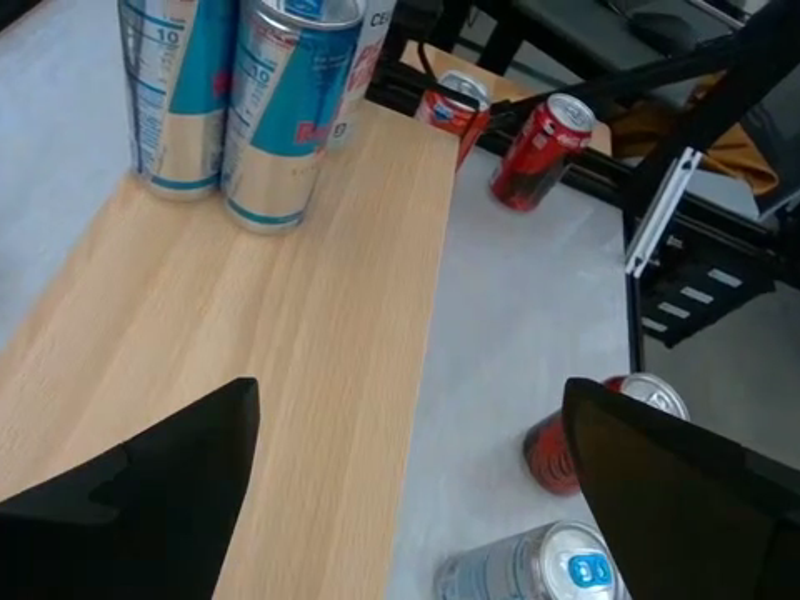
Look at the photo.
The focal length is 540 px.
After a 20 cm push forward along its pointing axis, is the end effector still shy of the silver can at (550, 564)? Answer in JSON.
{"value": false}

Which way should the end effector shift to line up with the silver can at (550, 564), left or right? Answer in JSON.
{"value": "right"}

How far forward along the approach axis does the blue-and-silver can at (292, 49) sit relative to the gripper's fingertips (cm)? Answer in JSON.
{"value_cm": 14.4}

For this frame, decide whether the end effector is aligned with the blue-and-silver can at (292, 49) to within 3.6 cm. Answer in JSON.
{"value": false}

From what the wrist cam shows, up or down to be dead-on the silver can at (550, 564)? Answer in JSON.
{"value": "down"}

